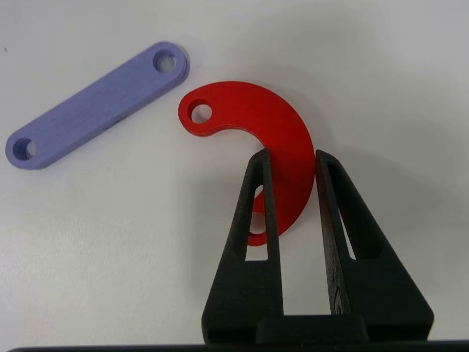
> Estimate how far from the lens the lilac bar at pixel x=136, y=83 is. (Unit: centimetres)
Roughly 13.8 centimetres
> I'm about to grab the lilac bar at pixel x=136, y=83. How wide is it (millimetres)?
Roughly 20 millimetres
